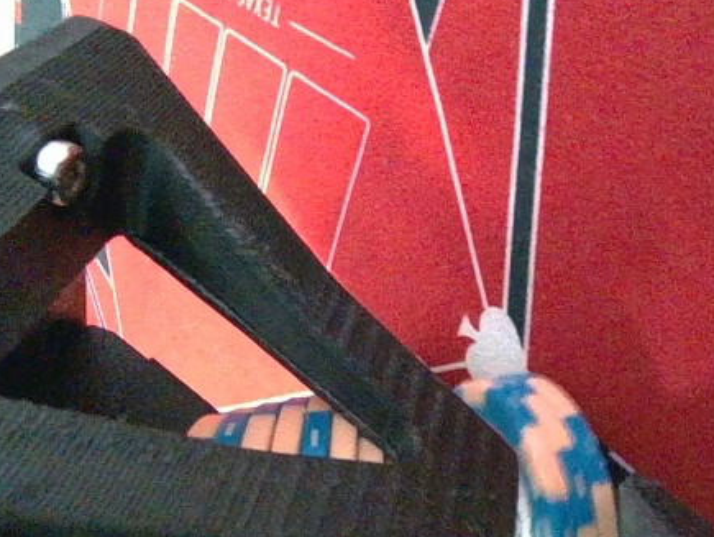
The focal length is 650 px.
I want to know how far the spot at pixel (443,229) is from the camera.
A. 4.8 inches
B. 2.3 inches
A.
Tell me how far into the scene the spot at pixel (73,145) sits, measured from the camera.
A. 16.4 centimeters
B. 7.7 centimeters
B.
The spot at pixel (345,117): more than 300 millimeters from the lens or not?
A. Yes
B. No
B.
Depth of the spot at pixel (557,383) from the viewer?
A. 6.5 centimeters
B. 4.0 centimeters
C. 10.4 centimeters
C.
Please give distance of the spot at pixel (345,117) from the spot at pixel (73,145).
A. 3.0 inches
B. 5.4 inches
A.
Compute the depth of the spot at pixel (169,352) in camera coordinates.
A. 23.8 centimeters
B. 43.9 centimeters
A.
